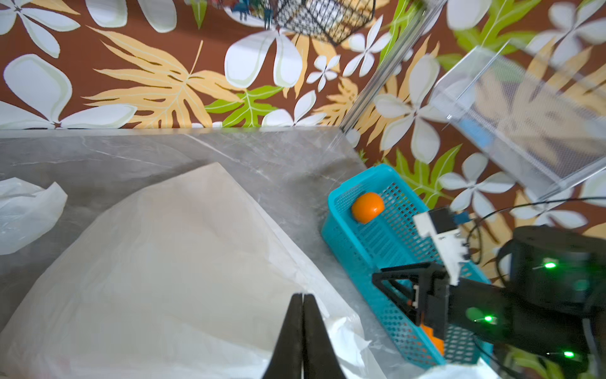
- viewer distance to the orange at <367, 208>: 0.490 m
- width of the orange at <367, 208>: 0.075 m
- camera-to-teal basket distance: 0.525 m
